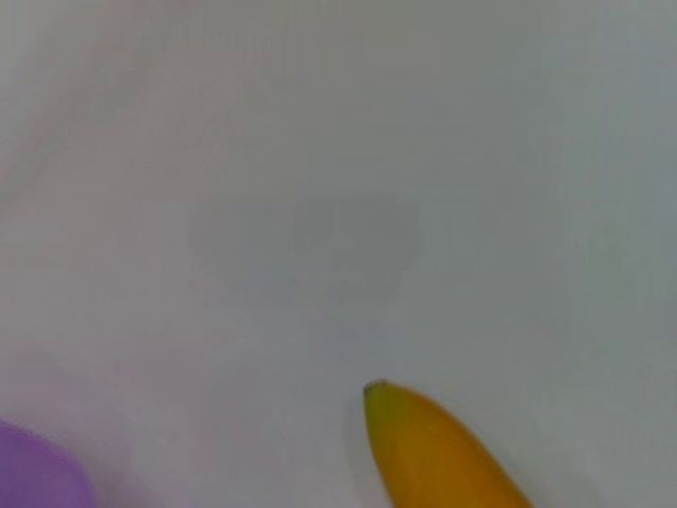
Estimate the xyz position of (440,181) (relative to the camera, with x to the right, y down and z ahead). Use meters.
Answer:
(0.042, -0.033, 0.284)

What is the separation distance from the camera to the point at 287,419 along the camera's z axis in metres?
0.224

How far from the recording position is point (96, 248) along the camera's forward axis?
28.5cm

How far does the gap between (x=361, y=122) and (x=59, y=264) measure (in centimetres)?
15.3

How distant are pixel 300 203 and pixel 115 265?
84mm

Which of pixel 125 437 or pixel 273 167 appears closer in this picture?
pixel 125 437

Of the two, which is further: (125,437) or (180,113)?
(180,113)

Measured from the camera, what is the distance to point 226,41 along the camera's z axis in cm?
36.9

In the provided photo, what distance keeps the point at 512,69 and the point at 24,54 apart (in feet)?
0.933

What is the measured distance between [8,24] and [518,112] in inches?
12.78

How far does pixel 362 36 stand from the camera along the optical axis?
356 millimetres

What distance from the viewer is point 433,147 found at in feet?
0.976

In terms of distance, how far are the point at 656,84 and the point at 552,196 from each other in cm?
8.8

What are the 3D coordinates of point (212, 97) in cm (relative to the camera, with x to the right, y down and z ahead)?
(-7.0, -8.3, 33.9)

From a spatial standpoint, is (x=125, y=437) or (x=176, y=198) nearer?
(x=125, y=437)

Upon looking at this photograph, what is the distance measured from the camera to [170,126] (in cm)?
32.9

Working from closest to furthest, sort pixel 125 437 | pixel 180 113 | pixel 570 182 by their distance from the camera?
1. pixel 125 437
2. pixel 570 182
3. pixel 180 113

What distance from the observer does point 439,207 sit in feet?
0.903

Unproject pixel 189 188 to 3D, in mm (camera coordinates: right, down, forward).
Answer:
(-73, -31, 300)

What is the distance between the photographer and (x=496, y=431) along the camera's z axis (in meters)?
0.214

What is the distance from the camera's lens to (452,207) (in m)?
0.274

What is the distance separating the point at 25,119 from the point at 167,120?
81mm

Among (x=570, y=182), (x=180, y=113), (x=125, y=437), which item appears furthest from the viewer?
(x=180, y=113)
